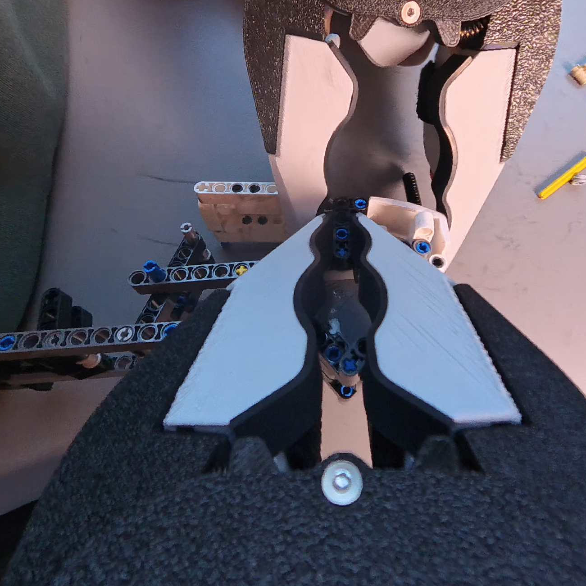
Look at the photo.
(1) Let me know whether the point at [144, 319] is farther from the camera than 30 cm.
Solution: no
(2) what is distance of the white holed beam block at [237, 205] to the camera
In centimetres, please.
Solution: 17.4 cm
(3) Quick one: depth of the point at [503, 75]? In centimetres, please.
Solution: 10.7 cm
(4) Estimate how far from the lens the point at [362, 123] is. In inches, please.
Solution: 7.9 in
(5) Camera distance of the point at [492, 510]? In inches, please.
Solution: 1.9 in
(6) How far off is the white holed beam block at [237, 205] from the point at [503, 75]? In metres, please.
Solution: 0.122 m
